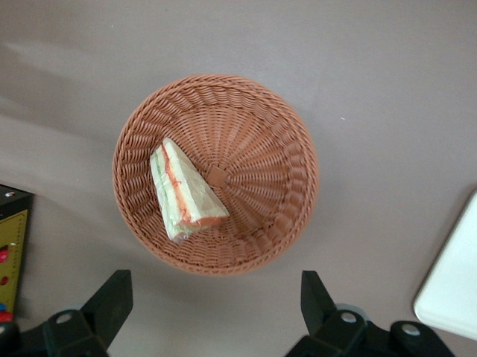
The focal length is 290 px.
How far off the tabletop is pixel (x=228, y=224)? 1.5 cm
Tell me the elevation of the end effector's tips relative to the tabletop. 30.4 cm
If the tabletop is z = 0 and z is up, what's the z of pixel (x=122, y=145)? 5.2 cm
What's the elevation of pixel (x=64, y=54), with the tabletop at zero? 0.0 cm
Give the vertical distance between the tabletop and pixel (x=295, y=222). 5.4 cm
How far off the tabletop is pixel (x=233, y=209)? 1.6 cm
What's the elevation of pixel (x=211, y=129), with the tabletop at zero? 1.6 cm
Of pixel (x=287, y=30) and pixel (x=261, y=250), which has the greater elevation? pixel (x=261, y=250)
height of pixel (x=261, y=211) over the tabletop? 1.6 cm
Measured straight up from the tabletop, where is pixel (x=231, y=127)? 1.5 cm
